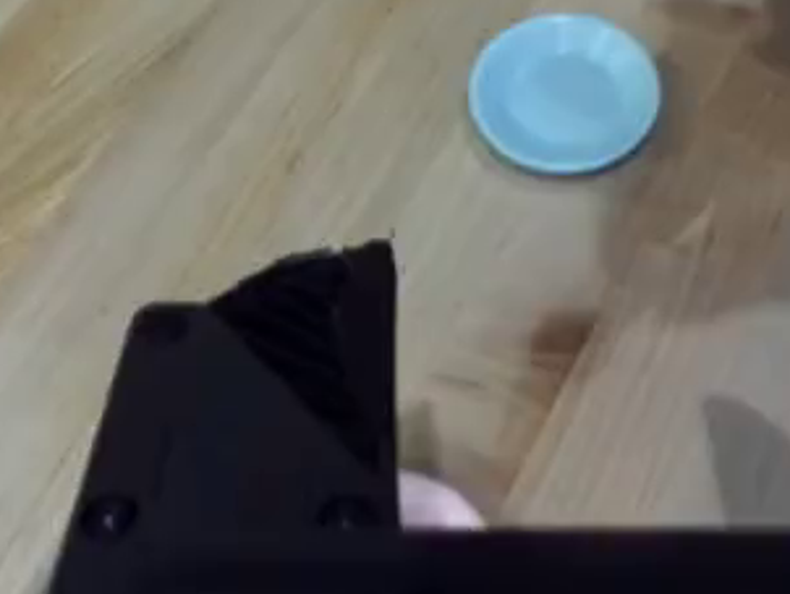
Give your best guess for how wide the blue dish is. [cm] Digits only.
8
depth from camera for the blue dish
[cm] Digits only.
41
